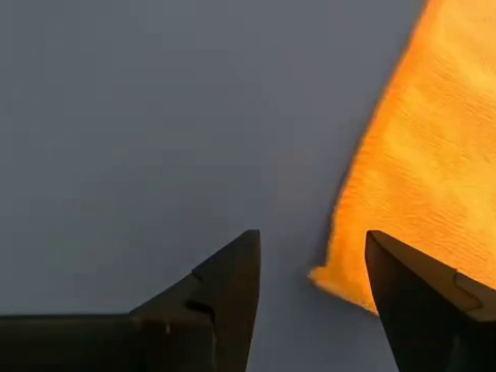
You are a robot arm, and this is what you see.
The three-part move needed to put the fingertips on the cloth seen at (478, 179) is 0.070 metres right, 0.011 metres up and 0.034 metres forward.
